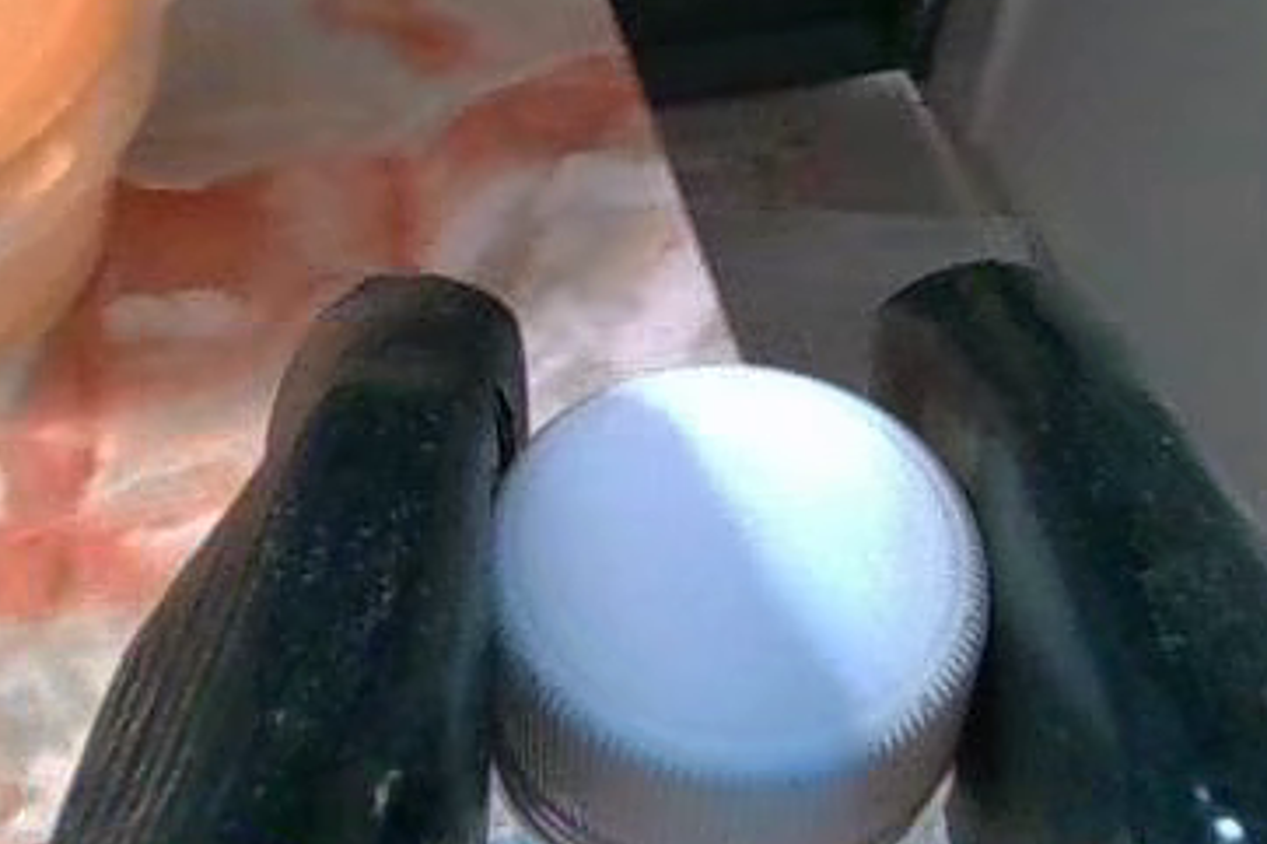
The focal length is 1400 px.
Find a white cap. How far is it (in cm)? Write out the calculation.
Position in the image: (740, 565)
Edge pixels: (498, 639), (981, 639)
Size in pixels = 981 - 498 = 483 px
Real size ≈ 2.5 cm
Distance from the camera = focal length × real size / size in pixels = 1400 × 2.5 / 483 = 7.2 cm
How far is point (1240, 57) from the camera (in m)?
0.88
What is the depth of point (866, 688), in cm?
7.0
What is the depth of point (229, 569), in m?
0.07
